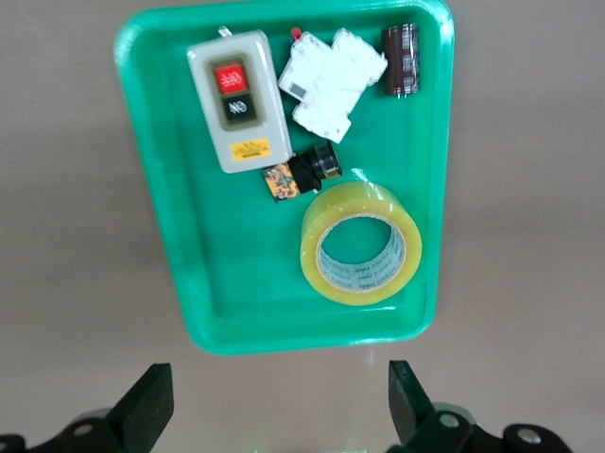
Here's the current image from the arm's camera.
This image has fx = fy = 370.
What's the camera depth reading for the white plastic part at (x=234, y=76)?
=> approx. 26.6 centimeters
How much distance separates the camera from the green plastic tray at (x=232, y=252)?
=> approx. 38.1 centimeters
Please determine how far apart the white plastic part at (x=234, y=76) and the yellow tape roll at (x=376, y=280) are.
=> approx. 22.1 centimeters
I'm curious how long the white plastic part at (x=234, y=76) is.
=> approx. 9.6 centimeters
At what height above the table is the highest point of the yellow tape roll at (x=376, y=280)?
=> approx. 5.1 centimeters
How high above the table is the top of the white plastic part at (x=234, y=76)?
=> approx. 5.3 centimeters
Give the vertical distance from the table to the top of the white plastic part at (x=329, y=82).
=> approx. 3.6 centimeters
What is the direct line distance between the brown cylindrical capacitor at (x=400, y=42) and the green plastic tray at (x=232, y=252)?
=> approx. 24.6 centimeters
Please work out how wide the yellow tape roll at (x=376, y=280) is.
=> approx. 10.8 centimeters
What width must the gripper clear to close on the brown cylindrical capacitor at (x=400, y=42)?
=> approx. 2.4 centimeters
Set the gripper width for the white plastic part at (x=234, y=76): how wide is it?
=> approx. 5.8 centimeters
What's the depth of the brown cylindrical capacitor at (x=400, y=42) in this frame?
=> approx. 28.2 centimeters
